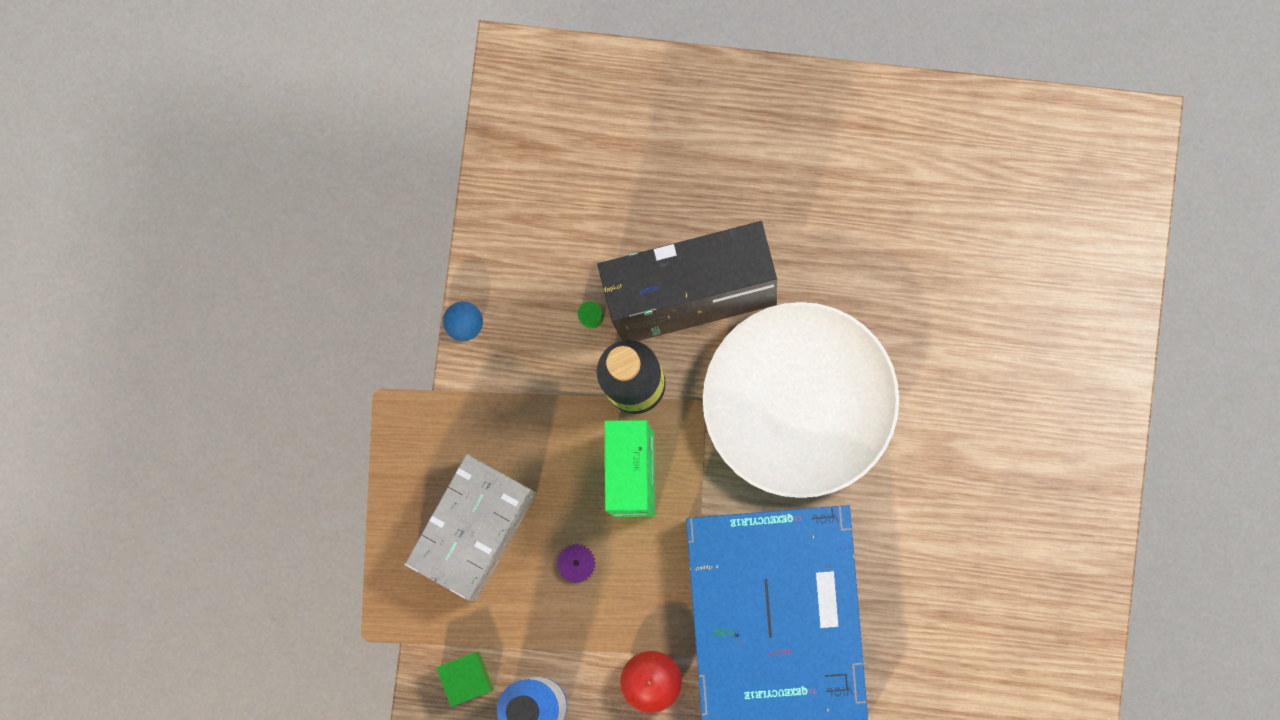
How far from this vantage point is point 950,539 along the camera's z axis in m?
2.714

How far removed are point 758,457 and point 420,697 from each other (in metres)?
0.409

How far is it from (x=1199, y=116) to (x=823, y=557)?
1.276 metres

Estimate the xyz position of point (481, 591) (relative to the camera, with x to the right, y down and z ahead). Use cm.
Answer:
(-15.6, 22.8, 272.3)

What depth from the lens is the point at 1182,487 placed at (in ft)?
11.917

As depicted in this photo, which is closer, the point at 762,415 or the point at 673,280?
the point at 673,280

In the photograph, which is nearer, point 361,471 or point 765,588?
point 765,588

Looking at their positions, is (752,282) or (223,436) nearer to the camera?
(752,282)

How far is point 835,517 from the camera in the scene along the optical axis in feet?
8.723

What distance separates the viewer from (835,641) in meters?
2.648

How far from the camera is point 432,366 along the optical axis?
3.694 m

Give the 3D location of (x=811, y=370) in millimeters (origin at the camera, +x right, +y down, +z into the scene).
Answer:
(170, 10, 2732)

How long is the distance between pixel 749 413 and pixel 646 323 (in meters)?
0.176

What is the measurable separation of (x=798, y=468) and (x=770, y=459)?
0.029 metres

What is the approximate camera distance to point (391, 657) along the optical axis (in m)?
3.661

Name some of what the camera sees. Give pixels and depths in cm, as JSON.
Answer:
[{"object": "cap", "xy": [590, 315], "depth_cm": 272.2}, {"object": "box", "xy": [470, 528], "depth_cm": 265.9}]

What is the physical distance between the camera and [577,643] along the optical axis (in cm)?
272.0

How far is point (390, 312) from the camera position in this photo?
370.4cm
